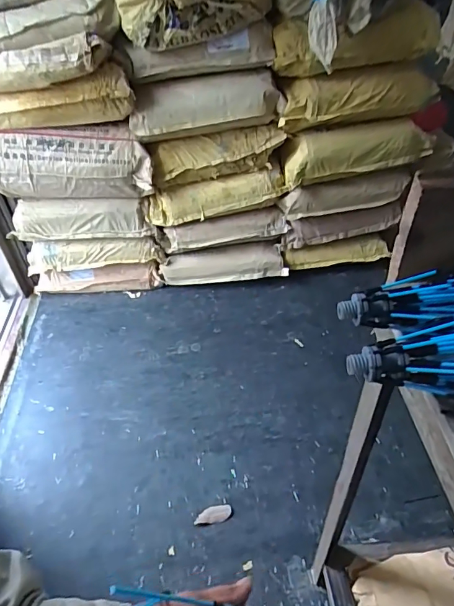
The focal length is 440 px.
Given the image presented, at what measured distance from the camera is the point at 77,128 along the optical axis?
1153 millimetres

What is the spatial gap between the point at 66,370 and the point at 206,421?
1.473 feet

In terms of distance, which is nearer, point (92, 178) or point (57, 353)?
point (92, 178)

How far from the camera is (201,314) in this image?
1.416m

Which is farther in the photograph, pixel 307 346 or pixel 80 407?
pixel 307 346

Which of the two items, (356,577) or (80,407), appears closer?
(356,577)

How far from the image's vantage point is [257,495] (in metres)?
0.995

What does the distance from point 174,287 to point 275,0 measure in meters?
0.848

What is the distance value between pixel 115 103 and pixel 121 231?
0.365m

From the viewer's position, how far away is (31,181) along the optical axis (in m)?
1.194

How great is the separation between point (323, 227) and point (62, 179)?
0.779 metres

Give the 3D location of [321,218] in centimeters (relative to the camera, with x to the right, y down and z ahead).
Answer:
(29.3, -26.3, 136.3)

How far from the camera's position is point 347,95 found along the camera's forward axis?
3.776 ft

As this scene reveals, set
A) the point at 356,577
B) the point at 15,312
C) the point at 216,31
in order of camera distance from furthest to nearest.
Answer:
1. the point at 15,312
2. the point at 216,31
3. the point at 356,577

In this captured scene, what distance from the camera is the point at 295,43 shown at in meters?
1.091

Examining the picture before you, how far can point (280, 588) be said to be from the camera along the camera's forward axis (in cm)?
86.0

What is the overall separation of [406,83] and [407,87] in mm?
11

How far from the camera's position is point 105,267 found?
1.416 m

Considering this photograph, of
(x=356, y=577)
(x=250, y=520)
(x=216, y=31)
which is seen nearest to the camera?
(x=356, y=577)

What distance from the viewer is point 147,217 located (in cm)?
133.1

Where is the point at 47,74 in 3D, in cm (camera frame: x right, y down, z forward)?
(-41.7, -52.9, 101.9)

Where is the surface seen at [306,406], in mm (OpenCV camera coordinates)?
(209, 271, 1153)

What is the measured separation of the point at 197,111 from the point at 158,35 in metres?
0.188
